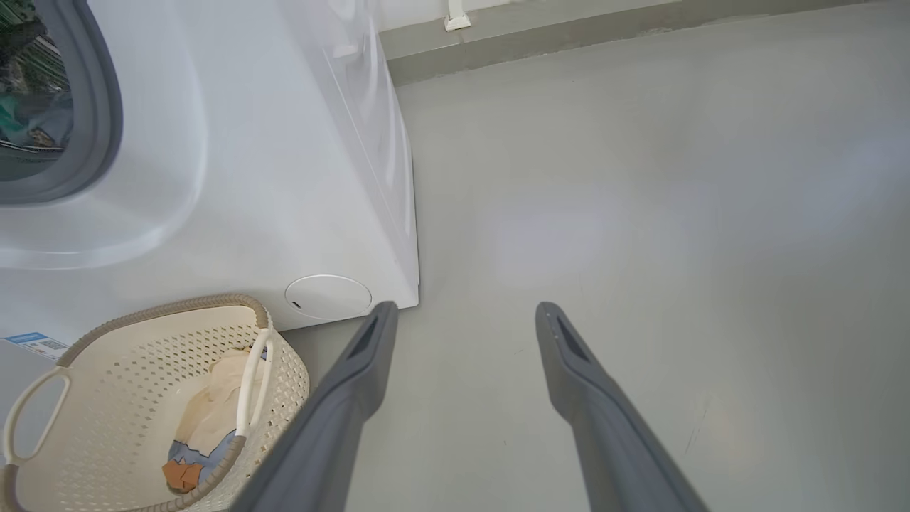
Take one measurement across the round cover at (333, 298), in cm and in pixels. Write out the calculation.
Physical size ≈ 10.5 cm
Edge pixels: (285, 298), (372, 298)
Size in the image = 372 - 285 = 87 px
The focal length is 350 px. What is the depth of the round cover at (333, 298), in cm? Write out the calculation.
Distance = focal length × physical size / size in the image = 350 × 10.5 / 87 = 42.2 cm
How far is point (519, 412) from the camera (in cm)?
39.9
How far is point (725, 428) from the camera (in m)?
0.353
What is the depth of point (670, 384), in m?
0.389
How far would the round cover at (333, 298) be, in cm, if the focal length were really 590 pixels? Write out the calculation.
Distance = focal length × physical size / size in the image = 590 × 10.5 / 87 = 71.2 cm
